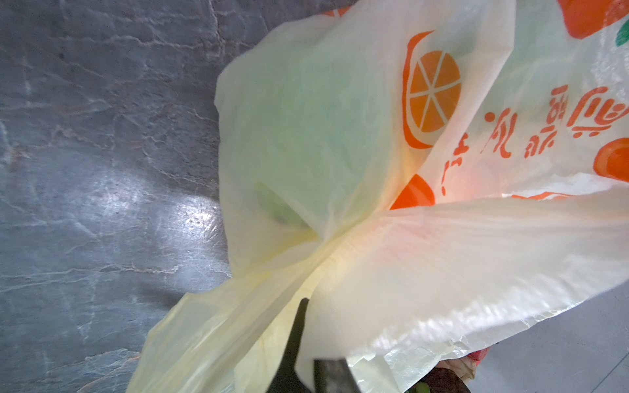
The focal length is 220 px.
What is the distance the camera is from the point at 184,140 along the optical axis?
10.7 cm

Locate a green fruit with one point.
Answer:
(279,207)

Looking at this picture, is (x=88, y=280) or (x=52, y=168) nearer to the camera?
(x=52, y=168)

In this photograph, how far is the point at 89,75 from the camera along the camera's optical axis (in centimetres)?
8.5

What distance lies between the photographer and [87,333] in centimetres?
12.4

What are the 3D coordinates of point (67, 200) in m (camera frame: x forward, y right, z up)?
(0.097, -0.109, -0.006)

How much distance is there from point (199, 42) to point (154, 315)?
0.15 meters

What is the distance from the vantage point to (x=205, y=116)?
0.351 ft

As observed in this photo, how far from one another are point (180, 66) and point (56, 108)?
4.7cm

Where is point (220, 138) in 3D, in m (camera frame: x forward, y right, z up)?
(0.114, -0.049, 0.024)

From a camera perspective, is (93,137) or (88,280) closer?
(93,137)

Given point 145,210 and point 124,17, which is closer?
point 124,17

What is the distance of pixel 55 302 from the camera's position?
111 mm

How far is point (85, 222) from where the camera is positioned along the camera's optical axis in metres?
0.10

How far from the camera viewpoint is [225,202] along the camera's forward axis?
0.422ft

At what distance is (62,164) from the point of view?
0.09m

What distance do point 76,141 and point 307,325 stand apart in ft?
0.38

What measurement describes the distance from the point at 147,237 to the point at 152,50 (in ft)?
0.28
